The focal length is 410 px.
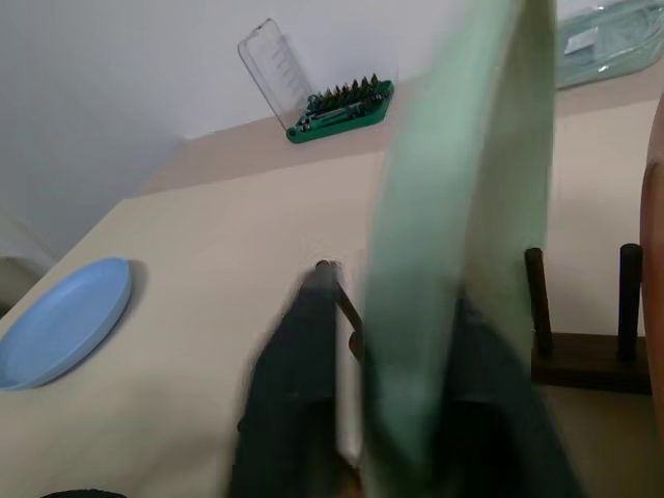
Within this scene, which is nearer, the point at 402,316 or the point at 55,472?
the point at 402,316

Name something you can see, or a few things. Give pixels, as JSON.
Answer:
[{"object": "plate", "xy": [446, 239]}]

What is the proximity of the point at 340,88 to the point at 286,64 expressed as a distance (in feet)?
0.309

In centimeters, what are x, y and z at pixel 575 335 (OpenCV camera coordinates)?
(13.7, 4.8, 22.5)

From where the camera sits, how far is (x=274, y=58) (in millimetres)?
630

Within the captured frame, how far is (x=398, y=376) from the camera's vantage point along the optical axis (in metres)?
0.064

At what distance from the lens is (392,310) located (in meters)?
0.068

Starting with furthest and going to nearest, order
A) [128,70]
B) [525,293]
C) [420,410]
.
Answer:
[128,70] → [525,293] → [420,410]

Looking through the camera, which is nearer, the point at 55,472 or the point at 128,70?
the point at 55,472

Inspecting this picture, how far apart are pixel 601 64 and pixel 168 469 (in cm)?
53.1

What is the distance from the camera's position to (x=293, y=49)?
65.1 cm

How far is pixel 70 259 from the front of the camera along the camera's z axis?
0.681m

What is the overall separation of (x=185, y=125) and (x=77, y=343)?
20.95 inches

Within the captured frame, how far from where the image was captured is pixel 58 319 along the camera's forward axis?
52.9 cm

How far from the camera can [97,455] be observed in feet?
1.100

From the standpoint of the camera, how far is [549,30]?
4.99 inches

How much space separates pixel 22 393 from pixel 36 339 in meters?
0.085

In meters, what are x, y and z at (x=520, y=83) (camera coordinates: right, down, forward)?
(0.061, -0.053, 0.130)
